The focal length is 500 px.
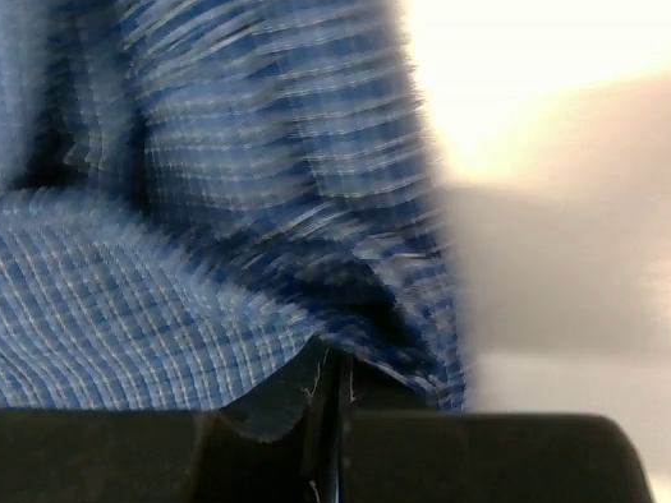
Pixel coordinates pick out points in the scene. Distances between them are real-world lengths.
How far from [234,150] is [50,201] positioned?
6.2cm

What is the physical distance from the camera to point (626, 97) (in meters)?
0.100

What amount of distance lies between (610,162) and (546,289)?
0.114 ft

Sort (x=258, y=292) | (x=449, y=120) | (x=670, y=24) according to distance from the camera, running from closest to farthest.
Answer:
(x=670, y=24) < (x=449, y=120) < (x=258, y=292)

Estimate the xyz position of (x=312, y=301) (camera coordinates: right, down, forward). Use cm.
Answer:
(-0.6, 1.4, 13.8)

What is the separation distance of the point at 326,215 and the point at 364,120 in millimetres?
26

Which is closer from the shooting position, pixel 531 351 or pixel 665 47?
pixel 665 47

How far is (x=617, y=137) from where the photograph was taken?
0.340 ft

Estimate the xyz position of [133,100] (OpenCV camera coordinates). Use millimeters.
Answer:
(-54, -41, 138)

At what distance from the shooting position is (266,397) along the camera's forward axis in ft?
0.275

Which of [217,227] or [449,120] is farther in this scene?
[217,227]

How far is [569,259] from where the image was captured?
11.9cm

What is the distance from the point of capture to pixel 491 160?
4.61 inches

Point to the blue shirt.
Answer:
[137,303]

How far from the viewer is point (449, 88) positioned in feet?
0.377

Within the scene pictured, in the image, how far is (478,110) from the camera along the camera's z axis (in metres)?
0.114

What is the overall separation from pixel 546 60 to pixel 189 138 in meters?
0.089

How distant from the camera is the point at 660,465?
5.12 inches
